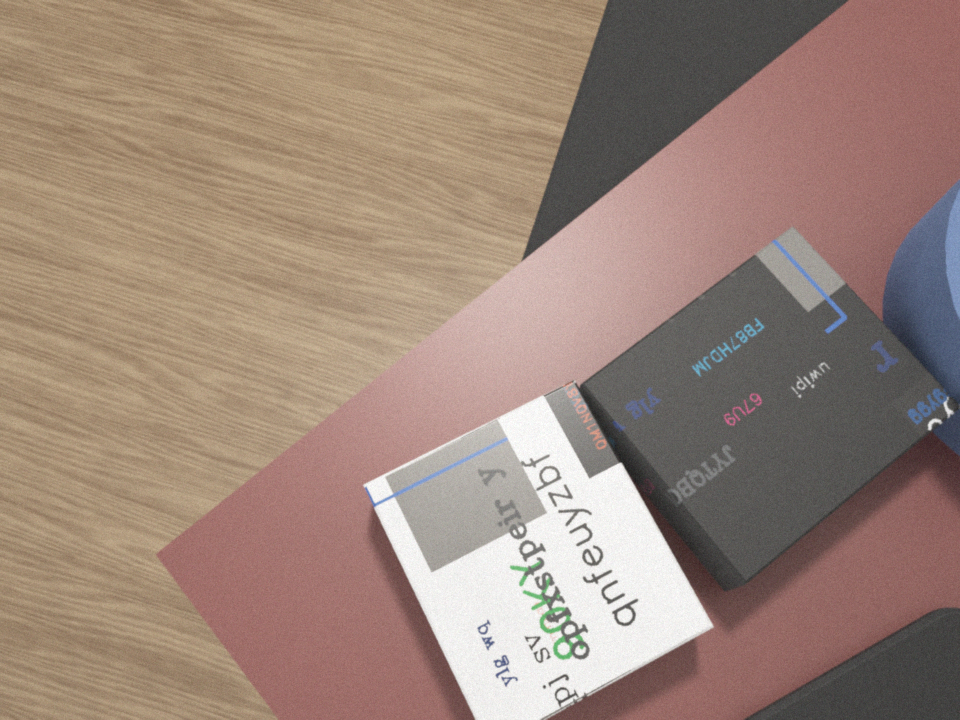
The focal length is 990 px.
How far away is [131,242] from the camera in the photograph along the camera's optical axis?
4.126 feet

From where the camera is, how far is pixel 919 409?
296 mm

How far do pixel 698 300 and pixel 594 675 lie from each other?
0.117 metres

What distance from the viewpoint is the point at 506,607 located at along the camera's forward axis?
280 millimetres

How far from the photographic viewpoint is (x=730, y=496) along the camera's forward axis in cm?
28.8

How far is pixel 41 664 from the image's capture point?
1.104 meters

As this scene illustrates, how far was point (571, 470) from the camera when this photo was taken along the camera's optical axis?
29.2 centimetres

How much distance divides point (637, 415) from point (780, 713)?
3.77 inches

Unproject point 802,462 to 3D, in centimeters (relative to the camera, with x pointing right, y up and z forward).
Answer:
(9.5, -3.0, 29.1)

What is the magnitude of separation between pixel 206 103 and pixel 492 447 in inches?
45.23

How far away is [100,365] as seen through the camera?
120.9cm

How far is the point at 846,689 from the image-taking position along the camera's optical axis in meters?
0.290

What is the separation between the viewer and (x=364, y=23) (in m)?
1.355

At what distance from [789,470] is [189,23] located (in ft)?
4.173

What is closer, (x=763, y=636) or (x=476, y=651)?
(x=476, y=651)

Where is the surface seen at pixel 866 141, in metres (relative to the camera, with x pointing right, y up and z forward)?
(0.138, 0.078, 0.354)

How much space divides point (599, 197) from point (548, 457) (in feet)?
0.349

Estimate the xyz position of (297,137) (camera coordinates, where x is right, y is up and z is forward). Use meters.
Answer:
(-0.240, 0.293, 1.302)

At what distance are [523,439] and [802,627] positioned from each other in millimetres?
104
